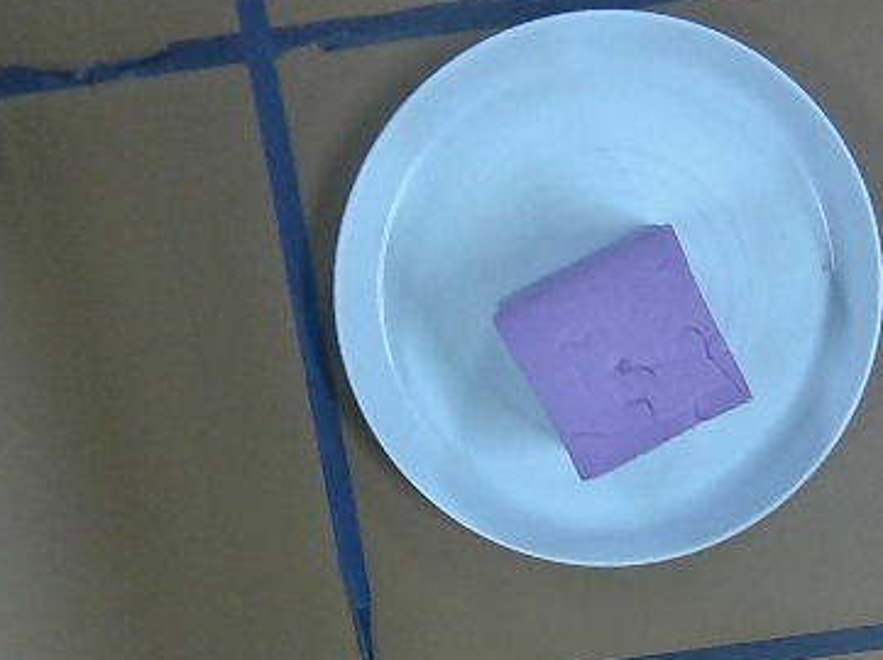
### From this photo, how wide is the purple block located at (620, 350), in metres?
About 0.057 metres across.

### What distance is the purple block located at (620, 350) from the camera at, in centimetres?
Depth: 33.8 centimetres.

